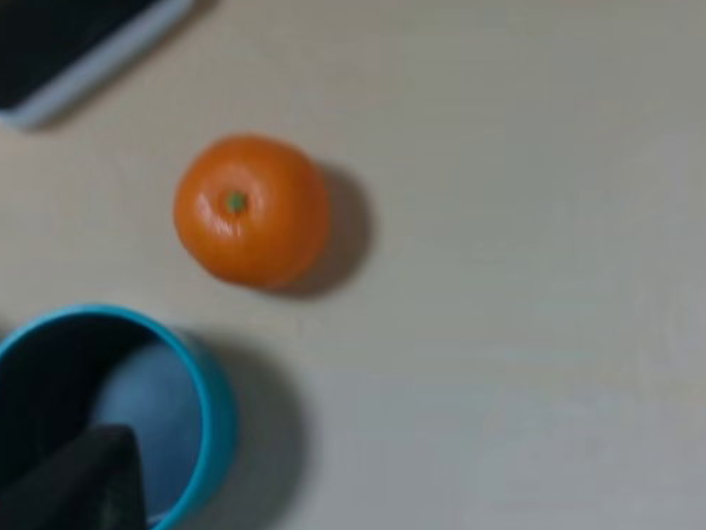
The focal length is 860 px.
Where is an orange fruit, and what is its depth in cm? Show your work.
Location: (252, 209)
Opposite edges: (176, 191), (329, 229)
Apparent size = √((329 − 176)² + (229 − 191)²) = 158 px
True size ≈ 7.5 cm
Distance from the camera = focal length × true size ÷ apparent size = 860 × 7.5 ÷ 158 = 40.8 cm
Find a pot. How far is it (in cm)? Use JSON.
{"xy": [95, 409], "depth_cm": 45.6}
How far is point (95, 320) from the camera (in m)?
0.41
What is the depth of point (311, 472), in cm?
44.6
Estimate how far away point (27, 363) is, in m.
0.41
